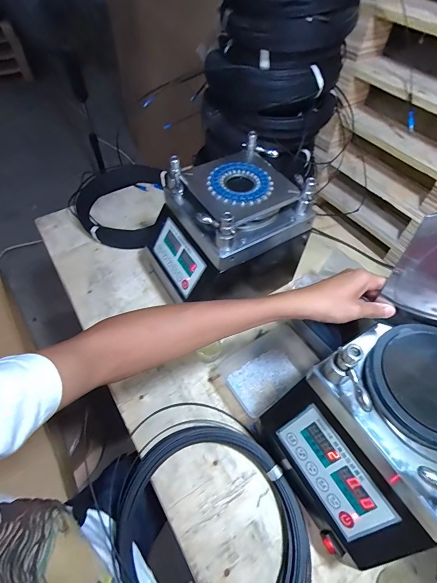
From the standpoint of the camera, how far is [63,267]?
0.800m

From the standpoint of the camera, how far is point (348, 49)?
75.0 centimetres

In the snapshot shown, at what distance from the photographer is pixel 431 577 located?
44.0cm

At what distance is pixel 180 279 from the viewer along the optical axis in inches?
24.09

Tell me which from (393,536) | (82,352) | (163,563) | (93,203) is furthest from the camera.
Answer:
(93,203)

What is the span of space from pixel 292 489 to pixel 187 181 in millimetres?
565

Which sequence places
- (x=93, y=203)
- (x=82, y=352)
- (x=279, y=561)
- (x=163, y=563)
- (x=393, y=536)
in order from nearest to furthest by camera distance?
(x=82, y=352) < (x=393, y=536) < (x=279, y=561) < (x=163, y=563) < (x=93, y=203)

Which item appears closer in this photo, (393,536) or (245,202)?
(393,536)

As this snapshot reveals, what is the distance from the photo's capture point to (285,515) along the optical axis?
0.485 metres

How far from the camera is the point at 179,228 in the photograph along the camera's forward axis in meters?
0.621

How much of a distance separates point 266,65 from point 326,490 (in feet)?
2.662

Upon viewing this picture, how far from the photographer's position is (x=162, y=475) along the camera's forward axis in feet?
1.725

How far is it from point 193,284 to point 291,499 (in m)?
0.394

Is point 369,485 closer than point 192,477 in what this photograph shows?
Yes

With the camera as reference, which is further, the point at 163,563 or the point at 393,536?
the point at 163,563

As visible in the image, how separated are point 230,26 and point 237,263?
1.725ft

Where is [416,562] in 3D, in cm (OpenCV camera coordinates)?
(29.3, 40.0, 45.2)

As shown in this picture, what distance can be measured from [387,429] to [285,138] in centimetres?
70.0

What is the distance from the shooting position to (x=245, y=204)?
0.528 meters

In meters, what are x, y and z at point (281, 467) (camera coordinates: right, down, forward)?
(0.103, 0.289, 0.501)

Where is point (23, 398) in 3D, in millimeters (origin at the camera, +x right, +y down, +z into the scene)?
(-160, 88, 251)

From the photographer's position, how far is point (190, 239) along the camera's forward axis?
0.586m

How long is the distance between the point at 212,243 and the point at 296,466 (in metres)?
0.376
